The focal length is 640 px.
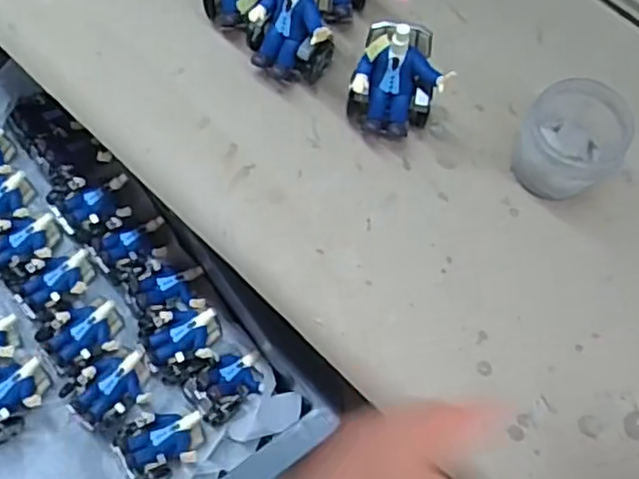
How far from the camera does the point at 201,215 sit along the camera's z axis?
14.51 inches

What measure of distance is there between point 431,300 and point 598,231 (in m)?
0.11

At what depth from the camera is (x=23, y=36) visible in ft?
1.34

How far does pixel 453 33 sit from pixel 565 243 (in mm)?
156

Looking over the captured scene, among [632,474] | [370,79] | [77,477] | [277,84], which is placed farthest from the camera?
[77,477]

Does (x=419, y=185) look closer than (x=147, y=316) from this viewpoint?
Yes

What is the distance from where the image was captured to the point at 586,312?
346 mm

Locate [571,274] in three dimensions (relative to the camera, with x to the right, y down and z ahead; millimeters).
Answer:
(139, 19, 355)

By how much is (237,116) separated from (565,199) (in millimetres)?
198

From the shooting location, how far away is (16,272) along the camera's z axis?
531mm

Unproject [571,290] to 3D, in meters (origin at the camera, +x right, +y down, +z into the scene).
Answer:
(0.137, 0.028, 0.351)

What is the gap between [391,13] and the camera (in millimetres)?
419

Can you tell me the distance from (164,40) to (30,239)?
0.23m

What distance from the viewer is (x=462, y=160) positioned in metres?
0.38

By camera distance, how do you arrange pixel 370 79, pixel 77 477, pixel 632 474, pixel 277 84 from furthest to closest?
pixel 77 477, pixel 277 84, pixel 370 79, pixel 632 474

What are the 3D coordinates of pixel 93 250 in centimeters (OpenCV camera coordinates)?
(-18.9, 0.9, 53.6)

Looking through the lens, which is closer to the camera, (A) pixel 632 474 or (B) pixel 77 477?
(A) pixel 632 474

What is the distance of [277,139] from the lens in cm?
38.2

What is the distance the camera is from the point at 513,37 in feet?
1.36

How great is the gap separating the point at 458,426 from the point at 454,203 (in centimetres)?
12.2

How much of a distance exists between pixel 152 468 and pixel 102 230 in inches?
7.88

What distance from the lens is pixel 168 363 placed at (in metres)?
0.51
